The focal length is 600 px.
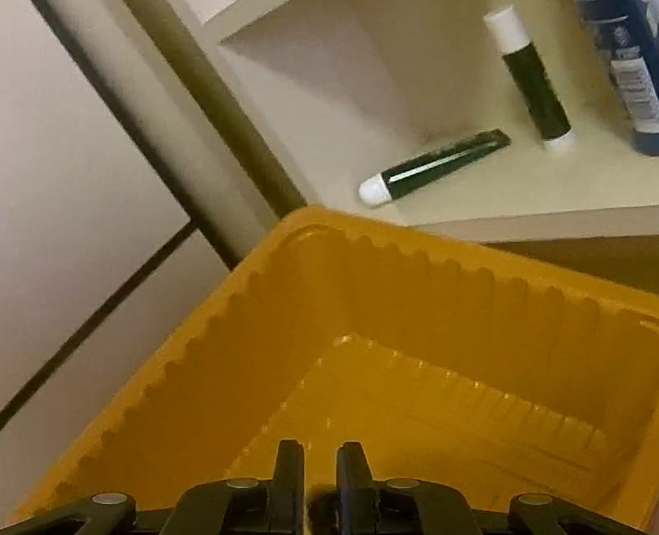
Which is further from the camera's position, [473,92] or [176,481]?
[473,92]

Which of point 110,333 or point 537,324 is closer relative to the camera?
point 537,324

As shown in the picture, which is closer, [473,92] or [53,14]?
[473,92]

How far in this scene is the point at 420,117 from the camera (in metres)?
0.351

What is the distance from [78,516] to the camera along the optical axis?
0.252 feet

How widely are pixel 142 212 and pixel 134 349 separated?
11.1cm

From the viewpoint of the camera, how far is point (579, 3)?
0.642ft

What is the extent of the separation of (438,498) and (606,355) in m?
0.166

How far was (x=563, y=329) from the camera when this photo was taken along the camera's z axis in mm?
234

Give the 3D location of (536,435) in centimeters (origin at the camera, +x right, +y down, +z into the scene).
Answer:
(9.3, 7.4, 25.1)

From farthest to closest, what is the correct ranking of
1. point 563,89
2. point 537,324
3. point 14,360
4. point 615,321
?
point 14,360 → point 563,89 → point 537,324 → point 615,321

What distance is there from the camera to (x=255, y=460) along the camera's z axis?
28.6 cm

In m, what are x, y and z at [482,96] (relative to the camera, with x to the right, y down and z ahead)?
(0.084, -0.095, 0.316)

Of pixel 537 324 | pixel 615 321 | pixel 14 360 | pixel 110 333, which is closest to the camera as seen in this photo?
pixel 615 321

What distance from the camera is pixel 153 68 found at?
41.8 centimetres

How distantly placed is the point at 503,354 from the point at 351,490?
0.183 metres

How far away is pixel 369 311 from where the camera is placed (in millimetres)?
307

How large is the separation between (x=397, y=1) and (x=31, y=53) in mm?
291

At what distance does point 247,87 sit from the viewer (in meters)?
0.286

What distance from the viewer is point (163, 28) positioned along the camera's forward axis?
1.352 ft

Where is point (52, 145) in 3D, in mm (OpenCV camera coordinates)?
(-213, -98, 425)

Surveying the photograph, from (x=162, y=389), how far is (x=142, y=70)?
0.884 ft

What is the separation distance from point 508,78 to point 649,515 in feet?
0.742
